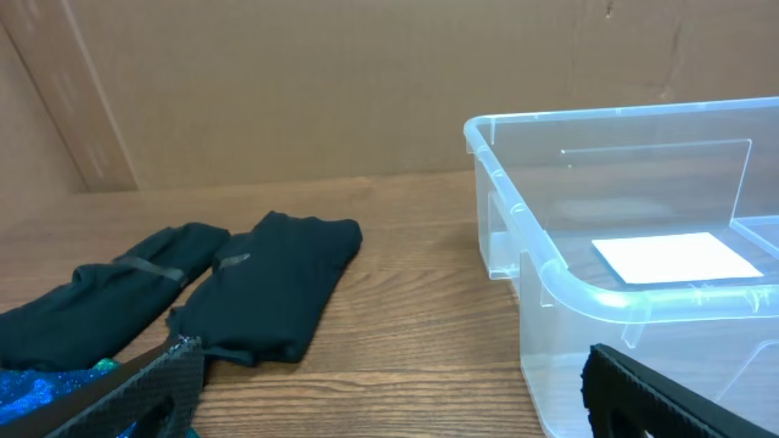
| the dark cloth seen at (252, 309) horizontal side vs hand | Left. |
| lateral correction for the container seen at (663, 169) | Right. |
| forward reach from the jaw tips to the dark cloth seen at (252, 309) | 17.7 centimeters. |
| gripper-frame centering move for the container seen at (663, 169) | Right by 27.5 centimeters and down by 5.6 centimeters. |
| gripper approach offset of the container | 30.9 centimeters. |
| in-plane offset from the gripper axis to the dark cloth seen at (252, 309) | Left by 10.9 centimeters and down by 12.7 centimeters. |
